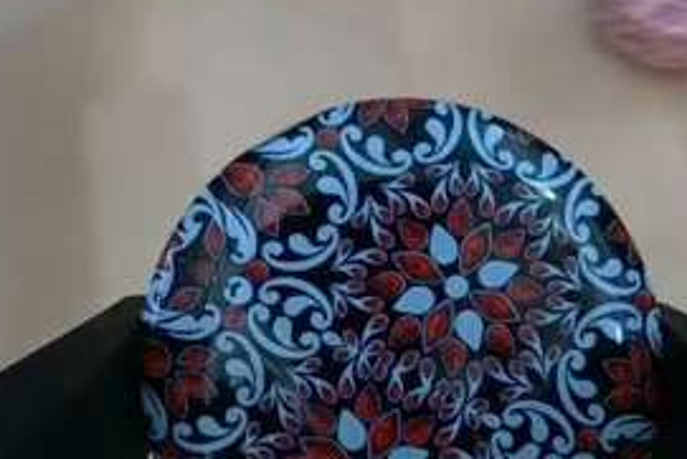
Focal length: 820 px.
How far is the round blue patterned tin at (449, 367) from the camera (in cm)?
9.4
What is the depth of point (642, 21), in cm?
29.0
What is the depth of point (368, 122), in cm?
9.6
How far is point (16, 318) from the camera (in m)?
0.332
